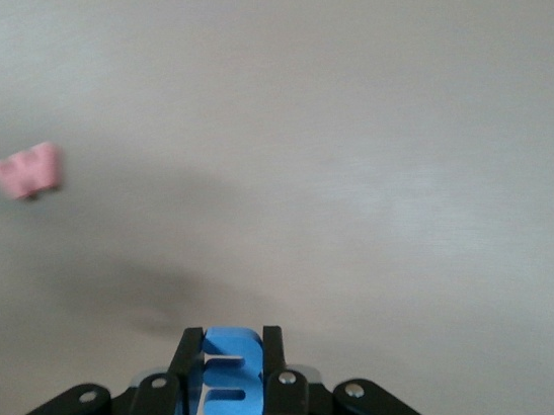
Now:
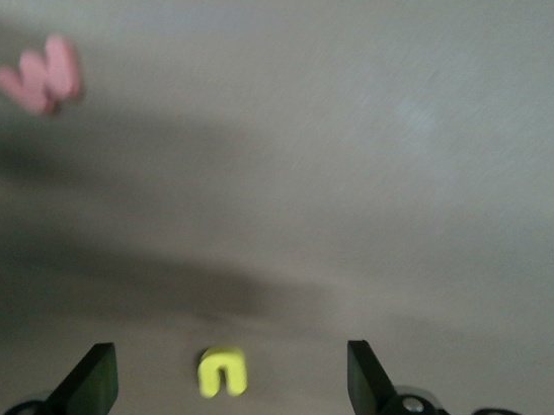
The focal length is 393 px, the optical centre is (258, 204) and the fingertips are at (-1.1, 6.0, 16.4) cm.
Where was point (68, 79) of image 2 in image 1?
[48, 176]
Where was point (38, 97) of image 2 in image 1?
[19, 189]
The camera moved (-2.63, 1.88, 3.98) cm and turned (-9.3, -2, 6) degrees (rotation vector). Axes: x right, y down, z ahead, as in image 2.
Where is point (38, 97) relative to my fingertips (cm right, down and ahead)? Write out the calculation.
Same point in image 1: (19, 189)
Lens distortion: small
With the camera's turn undone = (19, 189) rotated by (9.3, 2, -6) degrees = (31, 150)
Disparity in y = 150 - 97 = 53 px
Pixels from centre = 150 - 204 = -54 px
Depth = (focal length · move down - pixels from centre · move ahead) / disparity = (393 · 1.88 - (-54) · 3.98) / 53 = (738.84 - (-214.92)) / 53 = 953.76 / 53 = 18.0 cm
Right of the camera = (x - centre x) · depth / focal length = (38 - 258) · 18.0 / 393 = -10.1 cm
Down from the camera = (y - centre y) · depth / focal length = (97 - 204) · 18.0 / 393 = -4.9 cm
From the fingertips = (right, down, depth) - fingertips = (-10.1, -4.9, 18.0) - (-1.1, 6.0, 16.4) = (-9.0, -10.9, 1.6) cm
Is that point where the fingertips would close? no
